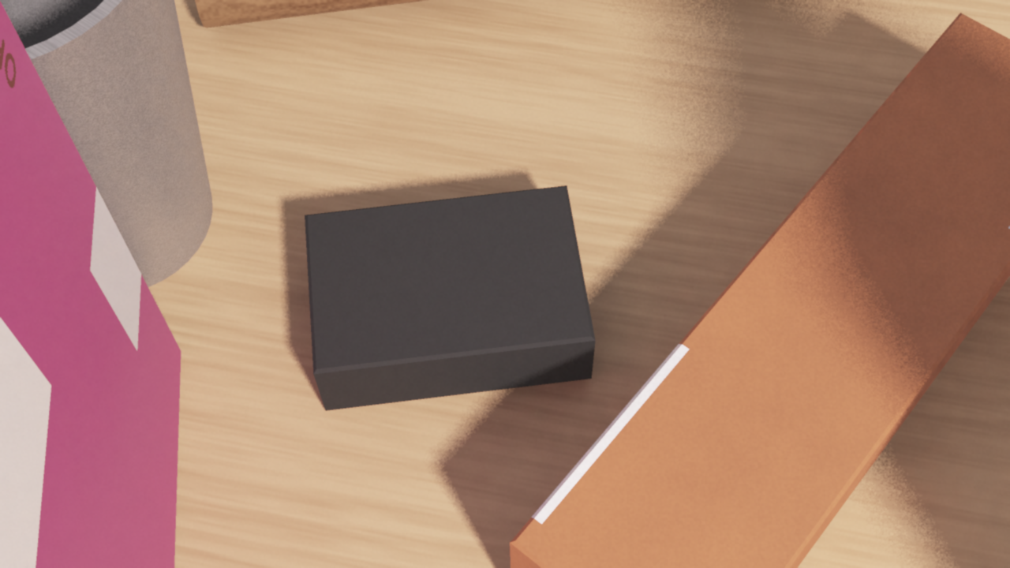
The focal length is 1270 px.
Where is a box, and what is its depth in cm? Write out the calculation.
Location: (447, 298)
Opposite edges: (310, 313), (583, 281)
Size in the image = sqrt((583 - 310)^2 + (313 - 281)^2) = 275 px
Real size: about 6.3 cm
Depth = focal length * real size / size in the image = 1270 * 6.3 / 275 = 29.1 cm
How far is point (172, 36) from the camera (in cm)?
26.6
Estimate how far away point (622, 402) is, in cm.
30.1
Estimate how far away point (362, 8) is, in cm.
35.9
